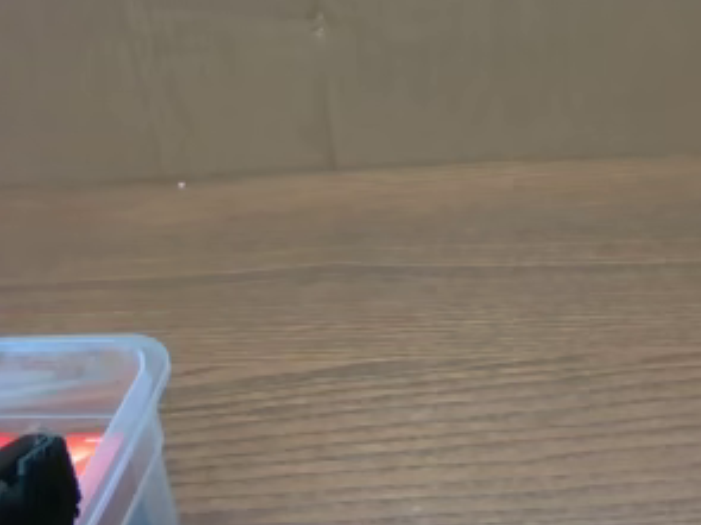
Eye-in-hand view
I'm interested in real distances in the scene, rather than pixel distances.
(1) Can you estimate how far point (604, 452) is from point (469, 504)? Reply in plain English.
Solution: 6.7 centimetres or so.
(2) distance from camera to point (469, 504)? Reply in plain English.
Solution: I'd estimate 32.9 centimetres.
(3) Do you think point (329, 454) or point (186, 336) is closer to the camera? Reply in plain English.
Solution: The closer one is point (329, 454).
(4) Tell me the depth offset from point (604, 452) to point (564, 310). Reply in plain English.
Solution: 9.5 centimetres, approximately.
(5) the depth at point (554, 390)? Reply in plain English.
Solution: Roughly 38.1 centimetres from the viewpoint.
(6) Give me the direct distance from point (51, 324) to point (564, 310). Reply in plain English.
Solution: Close to 30.9 centimetres.
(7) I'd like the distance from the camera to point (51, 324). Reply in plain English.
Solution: Looks like 49.5 centimetres.
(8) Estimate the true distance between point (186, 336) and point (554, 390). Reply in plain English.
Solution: That's roughly 21.4 centimetres.
